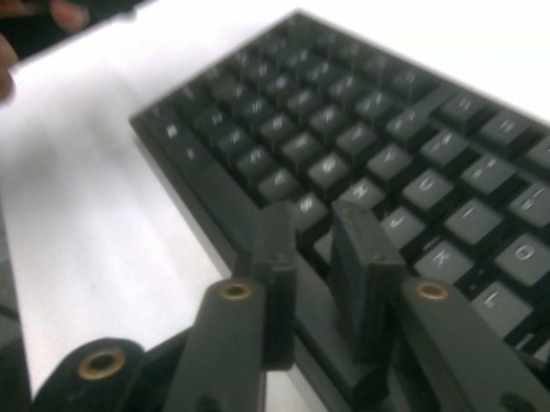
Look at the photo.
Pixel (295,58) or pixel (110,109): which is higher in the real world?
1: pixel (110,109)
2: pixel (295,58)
2
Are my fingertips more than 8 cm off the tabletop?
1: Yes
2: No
2
